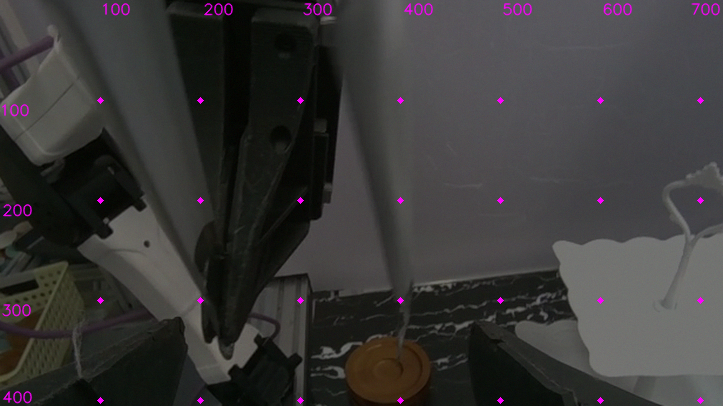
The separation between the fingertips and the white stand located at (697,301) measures 0.347 m.
